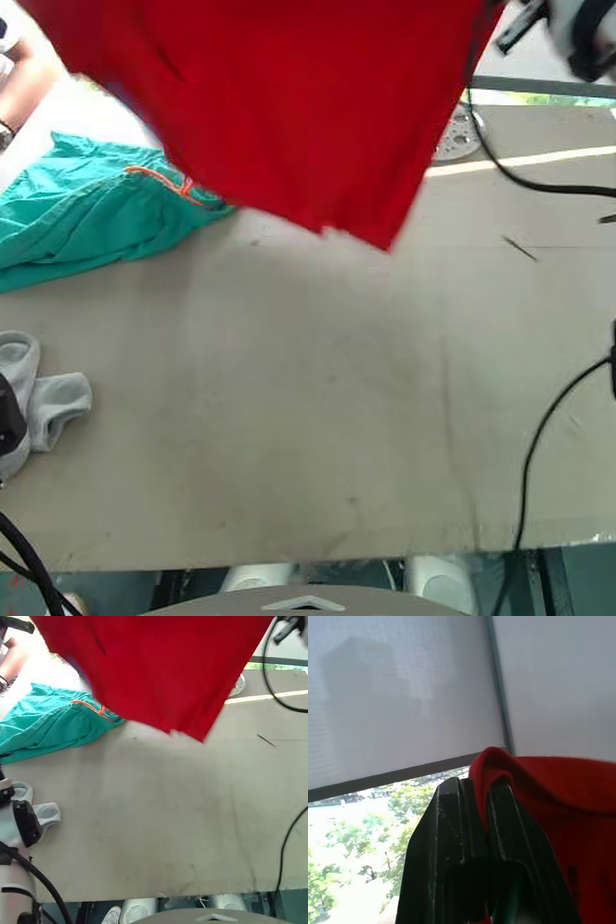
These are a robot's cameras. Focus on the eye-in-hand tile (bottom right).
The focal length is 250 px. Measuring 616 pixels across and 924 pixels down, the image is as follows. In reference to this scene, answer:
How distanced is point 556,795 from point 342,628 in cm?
76.4

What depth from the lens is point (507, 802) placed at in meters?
0.072

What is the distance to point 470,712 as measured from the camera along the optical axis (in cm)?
86.7

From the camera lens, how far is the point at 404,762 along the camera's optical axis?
767mm

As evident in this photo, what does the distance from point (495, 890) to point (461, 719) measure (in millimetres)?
811

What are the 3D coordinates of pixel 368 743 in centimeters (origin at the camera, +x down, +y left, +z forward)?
(-7.6, 26.6, 70.6)

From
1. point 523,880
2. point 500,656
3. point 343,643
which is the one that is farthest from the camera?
point 500,656

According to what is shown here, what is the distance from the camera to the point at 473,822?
6.8 centimetres

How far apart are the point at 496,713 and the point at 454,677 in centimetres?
20.6

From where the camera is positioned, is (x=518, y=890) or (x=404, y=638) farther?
(x=404, y=638)

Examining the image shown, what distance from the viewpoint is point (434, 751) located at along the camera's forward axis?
2.668ft

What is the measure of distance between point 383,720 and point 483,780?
2.293 ft

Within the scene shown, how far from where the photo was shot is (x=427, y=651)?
0.779 metres

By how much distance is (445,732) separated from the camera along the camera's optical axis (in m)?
0.824

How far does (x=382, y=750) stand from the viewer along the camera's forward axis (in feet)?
2.392

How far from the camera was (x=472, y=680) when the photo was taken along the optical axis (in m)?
0.861

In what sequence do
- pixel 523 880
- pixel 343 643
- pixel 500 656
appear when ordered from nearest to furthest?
pixel 523 880 → pixel 343 643 → pixel 500 656

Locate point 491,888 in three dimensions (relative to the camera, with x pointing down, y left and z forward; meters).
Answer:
(0.031, -0.008, 0.066)

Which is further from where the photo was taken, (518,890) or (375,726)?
(375,726)

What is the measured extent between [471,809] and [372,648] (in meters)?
0.763

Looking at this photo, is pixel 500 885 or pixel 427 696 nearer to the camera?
pixel 500 885

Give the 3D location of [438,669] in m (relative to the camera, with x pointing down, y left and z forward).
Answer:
(-0.319, 0.077, 0.799)

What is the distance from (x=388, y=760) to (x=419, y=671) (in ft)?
0.953
